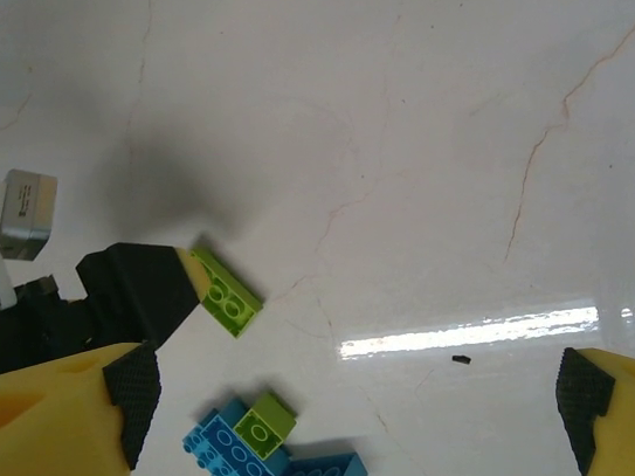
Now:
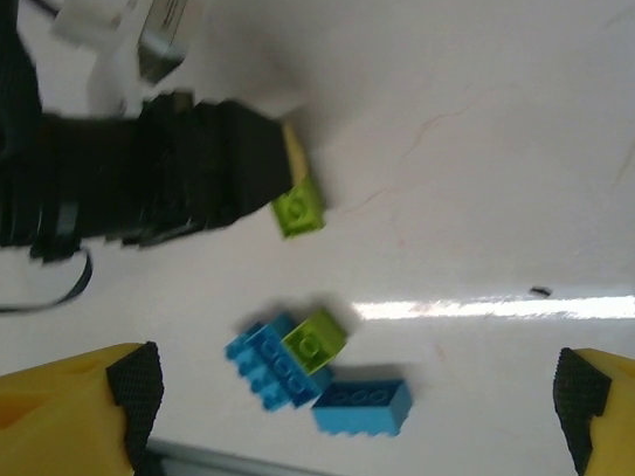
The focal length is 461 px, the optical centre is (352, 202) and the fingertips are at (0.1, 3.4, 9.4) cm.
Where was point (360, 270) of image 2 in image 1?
[298, 351]
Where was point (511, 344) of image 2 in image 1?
[445, 409]
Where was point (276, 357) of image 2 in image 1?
[231, 445]
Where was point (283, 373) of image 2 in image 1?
[241, 459]
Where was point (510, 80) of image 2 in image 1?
[400, 165]
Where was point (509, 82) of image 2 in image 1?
[400, 168]
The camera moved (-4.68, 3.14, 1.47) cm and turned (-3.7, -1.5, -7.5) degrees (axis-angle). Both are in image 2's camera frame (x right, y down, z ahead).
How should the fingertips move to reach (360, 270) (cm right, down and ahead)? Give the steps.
Same point in image 1: (298, 351)
Lens distortion: small
With the camera's turn undone = (298, 351) rotated by (3.7, 1.5, 7.5) degrees = (294, 311)
Disparity in x = 294 - 360 = -66 px
Pixels from centre = 294 - 352 = -58 px
Depth = (focal length · move right - pixels from centre · move ahead) / disparity = (461 · (-4.68) - (-58) · 1.47) / (-66) = (-2157.48 - (-85.26)) / (-66) = -2072.22 / (-66) = 31.4 cm
Right of the camera = (x - centre x) · depth / focal length = (360 - 352) · 31.4 / 461 = 0.5 cm
Down from the camera = (y - centre y) · depth / focal length = (270 - 202) · 31.4 / 461 = 4.6 cm
From the fingertips = (right, down, depth) - fingertips = (0.5, 4.6, 31.4) - (0.1, 3.4, 9.4) = (0.4, 1.2, 22.0) cm
Between the fingers? no
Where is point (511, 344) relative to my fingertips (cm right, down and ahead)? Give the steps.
Same point in image 1: (445, 409)
Lens distortion: small
With the camera's turn undone = (445, 409) rotated by (3.7, 1.5, 7.5) degrees = (430, 386)
Disparity in x = 430 - 511 = -81 px
Pixels from centre = 430 - 352 = 78 px
Depth = (focal length · move right - pixels from centre · move ahead) / disparity = (461 · (-4.68) - 78 · 1.47) / (-81) = (-2157.48 - 114.66) / (-81) = -2272.14 / (-81) = 28.1 cm
Right of the camera = (x - centre x) · depth / focal length = (511 - 352) · 28.1 / 461 = 9.7 cm
Down from the camera = (y - centre y) · depth / focal length = (344 - 202) · 28.1 / 461 = 8.7 cm
From the fingertips = (right, down, depth) - fingertips = (9.7, 8.7, 28.1) - (0.1, 3.4, 9.4) = (9.6, 5.3, 18.7) cm
Between the fingers? no
